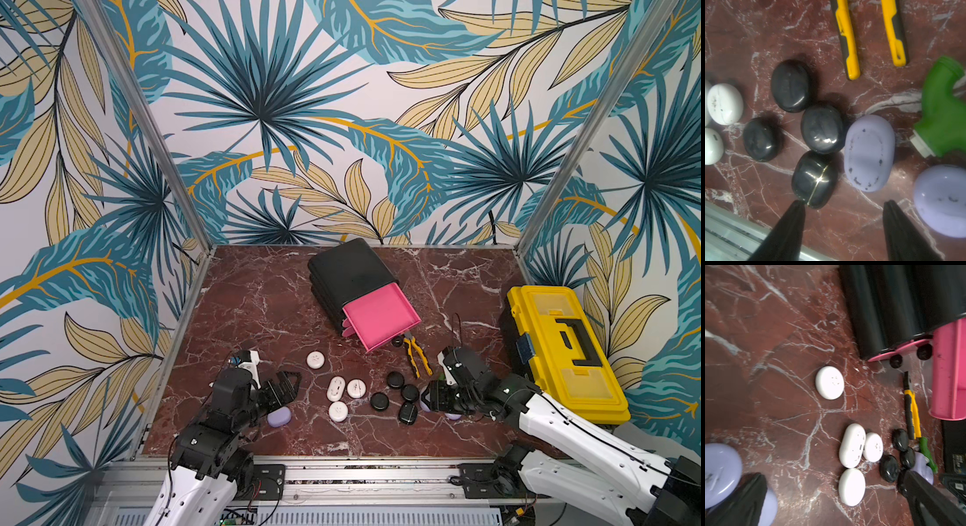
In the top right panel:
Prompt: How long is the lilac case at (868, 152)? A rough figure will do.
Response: End to end, the lilac case at (868, 152) spans about 6 centimeters.

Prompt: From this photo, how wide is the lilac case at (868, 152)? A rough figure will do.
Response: In reality, the lilac case at (868, 152) is 4 centimeters wide.

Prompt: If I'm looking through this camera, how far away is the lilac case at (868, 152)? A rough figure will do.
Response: The estimated depth of the lilac case at (868, 152) from the camera is 13 centimeters.

